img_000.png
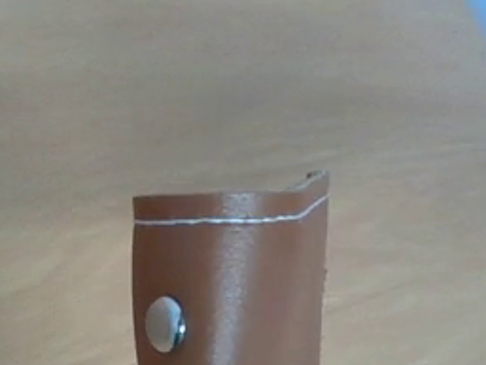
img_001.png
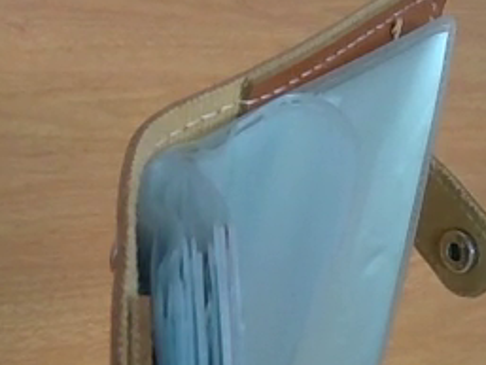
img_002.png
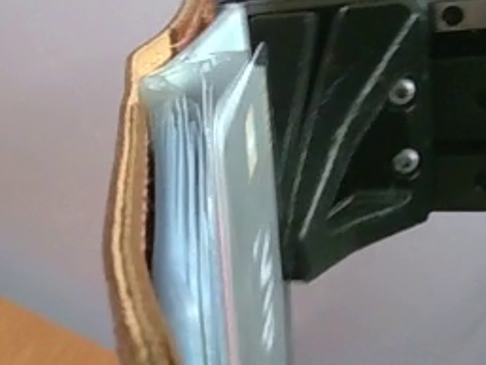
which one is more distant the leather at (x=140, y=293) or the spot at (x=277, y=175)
The spot at (x=277, y=175)
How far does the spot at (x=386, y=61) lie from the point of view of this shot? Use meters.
0.195 m
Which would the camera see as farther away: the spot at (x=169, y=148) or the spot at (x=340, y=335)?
The spot at (x=340, y=335)
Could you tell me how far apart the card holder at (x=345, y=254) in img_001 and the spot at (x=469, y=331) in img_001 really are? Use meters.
0.356 m
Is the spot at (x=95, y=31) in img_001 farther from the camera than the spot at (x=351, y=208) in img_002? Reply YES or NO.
YES
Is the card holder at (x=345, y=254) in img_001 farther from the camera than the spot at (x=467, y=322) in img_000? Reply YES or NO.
NO
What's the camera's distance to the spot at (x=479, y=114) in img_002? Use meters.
0.229 m
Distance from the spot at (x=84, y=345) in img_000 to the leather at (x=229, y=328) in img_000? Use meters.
0.185 m
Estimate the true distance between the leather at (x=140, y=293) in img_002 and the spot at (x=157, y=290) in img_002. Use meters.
0.006 m
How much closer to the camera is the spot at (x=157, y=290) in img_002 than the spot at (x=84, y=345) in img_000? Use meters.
0.177 m
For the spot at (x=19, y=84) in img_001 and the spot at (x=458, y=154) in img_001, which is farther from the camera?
The spot at (x=458, y=154) in img_001
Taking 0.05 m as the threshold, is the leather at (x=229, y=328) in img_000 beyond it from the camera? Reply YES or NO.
YES
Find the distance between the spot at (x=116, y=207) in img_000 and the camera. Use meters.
0.307 m
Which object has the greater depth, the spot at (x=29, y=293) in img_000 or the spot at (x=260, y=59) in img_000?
The spot at (x=260, y=59) in img_000
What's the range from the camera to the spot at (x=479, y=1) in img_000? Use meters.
0.814 m
